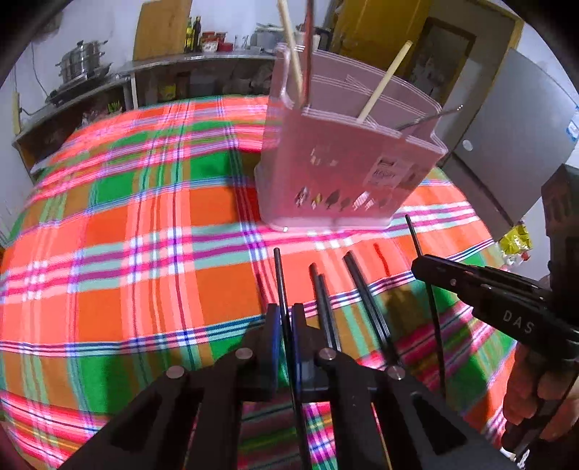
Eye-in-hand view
Operator: Please report the distance between the lens and the plaid tablecloth at (144,235).
Robot: Roughly 15.9 cm from the viewpoint.
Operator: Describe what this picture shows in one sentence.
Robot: A black gripper reaches over a table with a colorful plaid cover, where several dark sticks lie in front of a pink container holding more sticks, with a kitchen area in the background.
Operator: Estimate the true distance between the point at (430,118) and the surface at (270,391).
Robot: Estimated: 23.5 cm.
Operator: Which is further off, the pink utensil basket at (340,169) or the surface at (270,391)?
Robot: The pink utensil basket at (340,169) is deeper.
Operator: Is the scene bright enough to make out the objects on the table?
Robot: Yes, the scene is well lit and the objects on the table are easy to make out.
Operator: If I'm looking through this camera, how far away is the point at (430,118)?
Robot: Maybe 14.5 cm.
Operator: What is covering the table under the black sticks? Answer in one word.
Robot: Tablecloth
